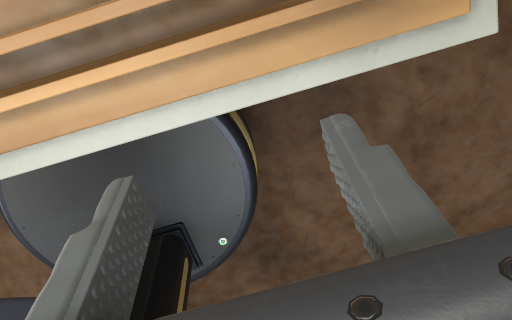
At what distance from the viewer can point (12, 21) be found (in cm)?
25.3

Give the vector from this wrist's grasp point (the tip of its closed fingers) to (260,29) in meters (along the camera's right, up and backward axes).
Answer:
(0.010, 0.074, -0.078)

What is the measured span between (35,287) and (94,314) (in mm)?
1498

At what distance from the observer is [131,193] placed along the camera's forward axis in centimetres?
14.7

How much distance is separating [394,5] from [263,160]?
97.6 cm

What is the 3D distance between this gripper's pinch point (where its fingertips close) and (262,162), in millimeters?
1075

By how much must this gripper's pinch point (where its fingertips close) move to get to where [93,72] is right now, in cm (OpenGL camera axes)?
(-8.2, 5.2, -8.4)

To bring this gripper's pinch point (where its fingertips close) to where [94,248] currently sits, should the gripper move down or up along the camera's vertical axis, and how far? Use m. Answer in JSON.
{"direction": "down", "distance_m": 0.020}

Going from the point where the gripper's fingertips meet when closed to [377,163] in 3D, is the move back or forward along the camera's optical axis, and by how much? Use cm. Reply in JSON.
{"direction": "back", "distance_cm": 4.3}

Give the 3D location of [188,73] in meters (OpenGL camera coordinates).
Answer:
(-0.042, 0.054, -0.271)

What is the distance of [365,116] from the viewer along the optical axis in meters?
1.183

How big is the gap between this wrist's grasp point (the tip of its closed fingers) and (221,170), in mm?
795

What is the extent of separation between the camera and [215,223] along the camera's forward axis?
1009 mm

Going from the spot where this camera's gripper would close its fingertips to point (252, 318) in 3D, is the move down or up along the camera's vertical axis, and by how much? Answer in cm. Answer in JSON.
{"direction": "down", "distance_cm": 1.9}

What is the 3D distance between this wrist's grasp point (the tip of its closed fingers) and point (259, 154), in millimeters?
1064

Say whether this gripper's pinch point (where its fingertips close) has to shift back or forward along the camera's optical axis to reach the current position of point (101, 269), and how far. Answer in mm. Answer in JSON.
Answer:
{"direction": "back", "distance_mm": 44}

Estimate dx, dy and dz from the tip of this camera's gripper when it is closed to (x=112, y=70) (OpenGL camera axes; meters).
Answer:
(-0.071, 0.053, -0.084)

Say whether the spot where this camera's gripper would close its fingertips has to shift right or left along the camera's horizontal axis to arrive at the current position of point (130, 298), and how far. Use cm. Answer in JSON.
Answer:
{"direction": "left", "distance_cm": 2.7}

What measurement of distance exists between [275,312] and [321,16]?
227 mm

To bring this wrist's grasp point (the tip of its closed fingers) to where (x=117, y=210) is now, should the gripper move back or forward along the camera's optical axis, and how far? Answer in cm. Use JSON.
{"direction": "back", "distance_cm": 2.2}
